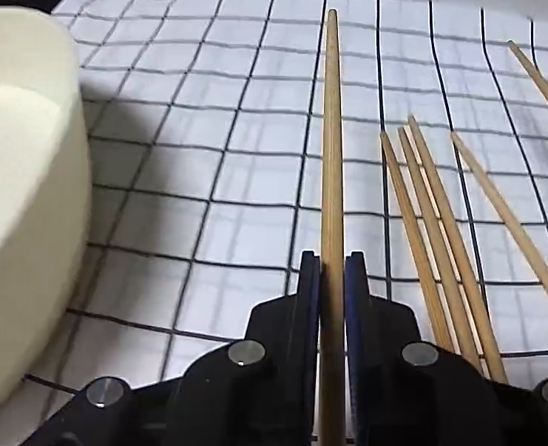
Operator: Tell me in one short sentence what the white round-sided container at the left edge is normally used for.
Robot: It is normally used for holding things.
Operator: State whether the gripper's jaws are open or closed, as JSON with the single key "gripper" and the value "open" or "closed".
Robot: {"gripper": "closed"}
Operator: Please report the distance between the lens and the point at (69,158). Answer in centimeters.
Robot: ~17 cm
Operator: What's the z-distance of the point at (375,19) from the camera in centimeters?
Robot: ~35 cm
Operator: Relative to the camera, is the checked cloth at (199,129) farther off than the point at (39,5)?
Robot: no
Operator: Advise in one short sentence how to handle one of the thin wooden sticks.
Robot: Grip it gently but firmly around the middle so it doesn't snap or roll away.
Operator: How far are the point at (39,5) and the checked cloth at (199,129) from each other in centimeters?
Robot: ~33 cm
